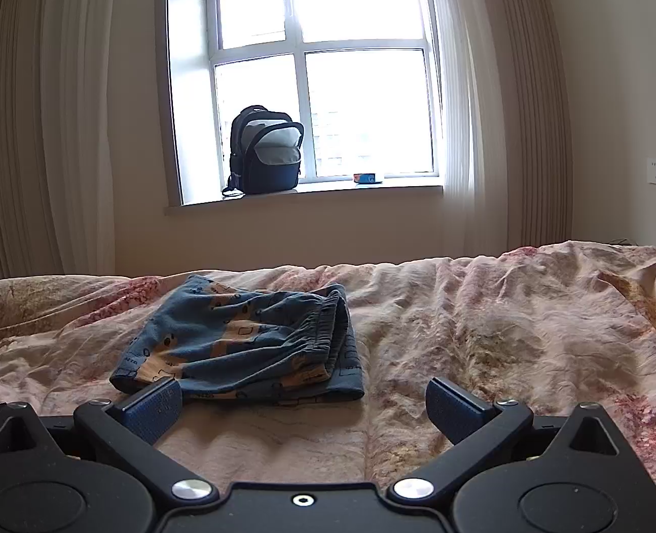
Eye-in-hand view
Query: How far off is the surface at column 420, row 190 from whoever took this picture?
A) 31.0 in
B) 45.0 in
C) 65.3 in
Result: C
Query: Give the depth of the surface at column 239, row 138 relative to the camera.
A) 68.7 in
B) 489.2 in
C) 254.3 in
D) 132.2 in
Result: A
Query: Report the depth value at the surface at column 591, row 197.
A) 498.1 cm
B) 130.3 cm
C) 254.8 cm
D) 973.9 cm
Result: B
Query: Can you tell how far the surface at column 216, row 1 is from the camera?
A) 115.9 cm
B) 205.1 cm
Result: B
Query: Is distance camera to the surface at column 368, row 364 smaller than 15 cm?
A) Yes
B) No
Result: B
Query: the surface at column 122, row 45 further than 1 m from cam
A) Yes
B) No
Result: A
